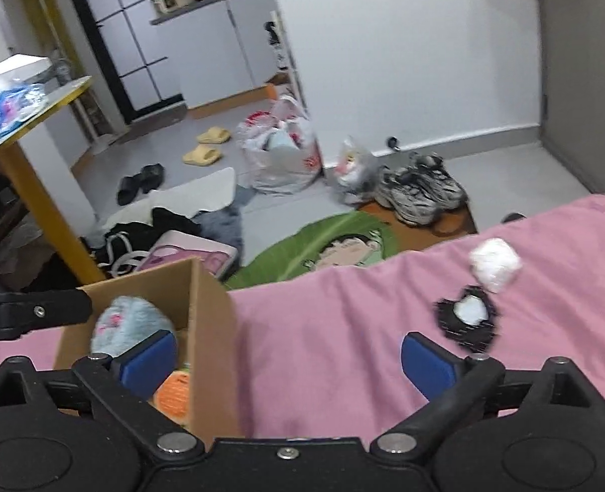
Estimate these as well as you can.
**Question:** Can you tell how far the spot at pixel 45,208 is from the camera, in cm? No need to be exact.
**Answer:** Approximately 84 centimetres.

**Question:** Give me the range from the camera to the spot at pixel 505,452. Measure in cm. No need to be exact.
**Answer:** Around 5 centimetres.

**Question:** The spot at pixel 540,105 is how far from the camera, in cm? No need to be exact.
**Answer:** That's 119 centimetres.

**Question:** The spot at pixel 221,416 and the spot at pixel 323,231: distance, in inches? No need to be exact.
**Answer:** 38 inches or so.

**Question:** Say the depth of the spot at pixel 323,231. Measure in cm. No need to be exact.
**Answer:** Depth: 119 centimetres.

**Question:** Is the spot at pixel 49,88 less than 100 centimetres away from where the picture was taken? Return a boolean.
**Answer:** False

